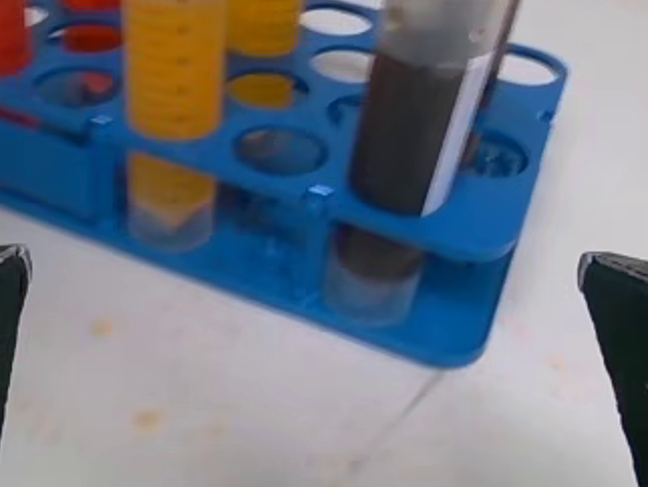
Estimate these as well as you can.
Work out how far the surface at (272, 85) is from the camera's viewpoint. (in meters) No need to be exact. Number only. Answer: 0.27
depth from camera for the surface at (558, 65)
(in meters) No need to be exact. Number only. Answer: 0.30
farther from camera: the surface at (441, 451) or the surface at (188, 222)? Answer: surface at (188, 222)
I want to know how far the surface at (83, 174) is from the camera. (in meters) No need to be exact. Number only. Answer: 0.24
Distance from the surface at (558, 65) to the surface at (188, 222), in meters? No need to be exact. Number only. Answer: 0.15
